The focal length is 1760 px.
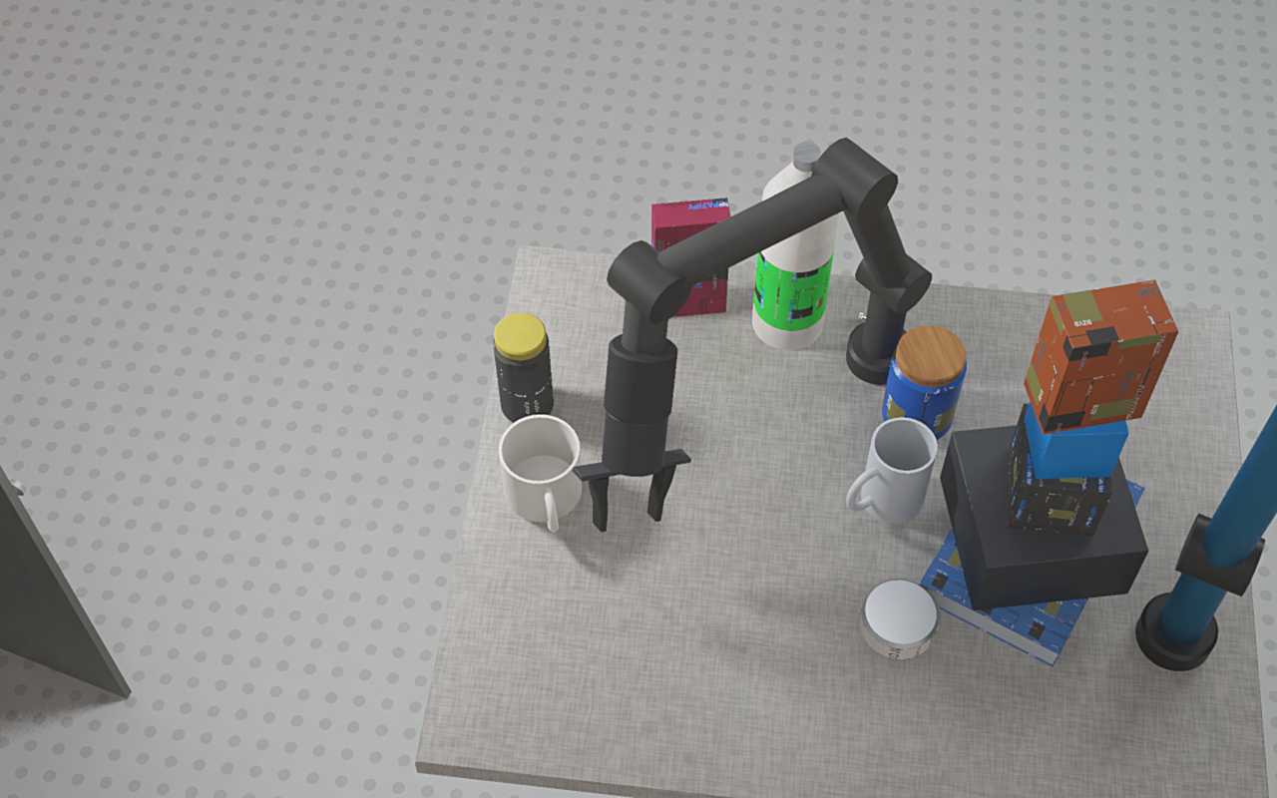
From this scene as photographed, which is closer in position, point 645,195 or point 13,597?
point 13,597

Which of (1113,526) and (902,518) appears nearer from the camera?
(1113,526)

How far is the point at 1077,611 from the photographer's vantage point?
1918 millimetres

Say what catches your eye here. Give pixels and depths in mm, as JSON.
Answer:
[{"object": "mug", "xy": [540, 469], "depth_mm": 2054}, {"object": "can", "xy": [899, 618], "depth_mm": 1911}]

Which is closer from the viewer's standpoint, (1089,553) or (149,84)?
(1089,553)

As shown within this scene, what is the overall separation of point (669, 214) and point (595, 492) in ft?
1.205

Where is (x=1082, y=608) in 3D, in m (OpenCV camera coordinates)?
(0.493, 0.233, 1.955)

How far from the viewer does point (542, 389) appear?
6.685 feet

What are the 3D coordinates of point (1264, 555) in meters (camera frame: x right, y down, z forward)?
(1.068, 0.266, 3.007)

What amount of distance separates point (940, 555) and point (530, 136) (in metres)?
1.818

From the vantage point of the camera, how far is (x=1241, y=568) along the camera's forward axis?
174.1cm

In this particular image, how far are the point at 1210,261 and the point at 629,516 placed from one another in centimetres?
177.6

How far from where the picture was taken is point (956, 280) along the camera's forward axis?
3.335m

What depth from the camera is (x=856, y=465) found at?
81.12 inches

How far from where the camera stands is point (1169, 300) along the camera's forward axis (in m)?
3.307

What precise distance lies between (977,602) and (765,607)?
0.231 m

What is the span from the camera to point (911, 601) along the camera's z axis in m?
1.922

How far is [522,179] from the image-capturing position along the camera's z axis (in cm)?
347.8
